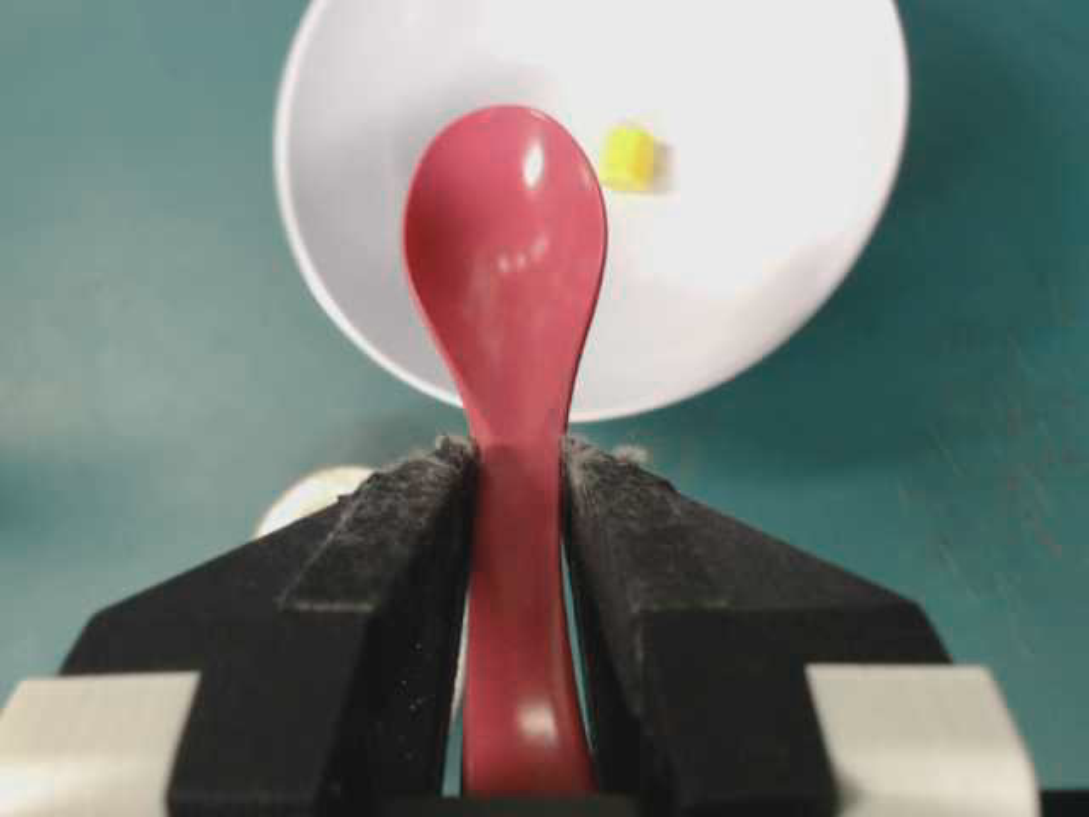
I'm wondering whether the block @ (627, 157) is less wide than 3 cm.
yes
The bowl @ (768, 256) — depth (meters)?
0.284
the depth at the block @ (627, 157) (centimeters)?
29.9
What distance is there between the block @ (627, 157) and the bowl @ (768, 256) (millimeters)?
48
